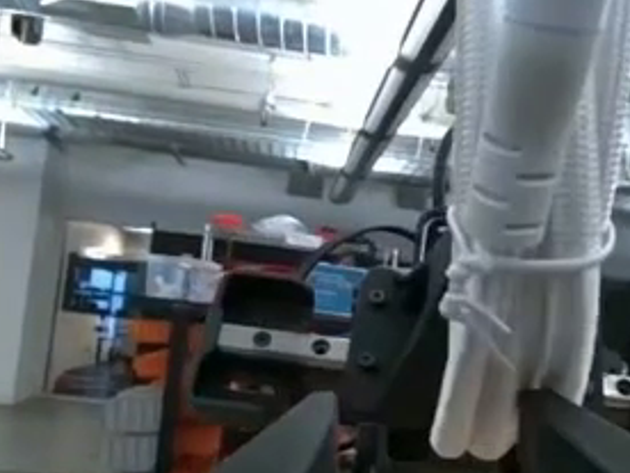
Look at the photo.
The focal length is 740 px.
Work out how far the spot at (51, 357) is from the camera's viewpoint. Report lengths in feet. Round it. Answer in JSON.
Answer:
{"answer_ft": 17}
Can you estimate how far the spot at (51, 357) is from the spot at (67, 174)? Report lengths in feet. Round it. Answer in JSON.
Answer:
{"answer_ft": 4}
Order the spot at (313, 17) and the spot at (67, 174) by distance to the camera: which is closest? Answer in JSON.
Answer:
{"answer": "spot at (313, 17)"}
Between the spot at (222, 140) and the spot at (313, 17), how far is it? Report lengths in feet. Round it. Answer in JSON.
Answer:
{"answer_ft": 5}
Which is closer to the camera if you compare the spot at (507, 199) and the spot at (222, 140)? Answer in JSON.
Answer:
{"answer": "spot at (507, 199)"}
